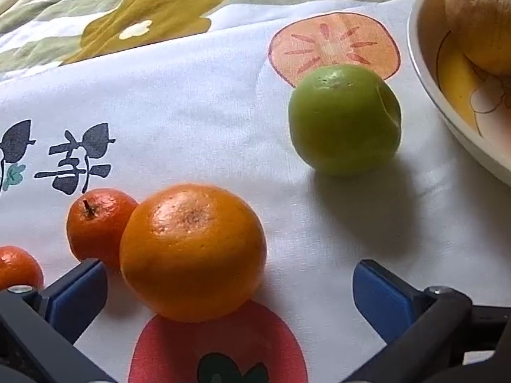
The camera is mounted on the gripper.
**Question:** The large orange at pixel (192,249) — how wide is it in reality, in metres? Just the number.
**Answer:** 0.057

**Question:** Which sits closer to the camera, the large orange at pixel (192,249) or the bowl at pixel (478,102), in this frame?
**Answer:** large orange

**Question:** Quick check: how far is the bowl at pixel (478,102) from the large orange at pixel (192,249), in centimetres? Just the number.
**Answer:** 17.2

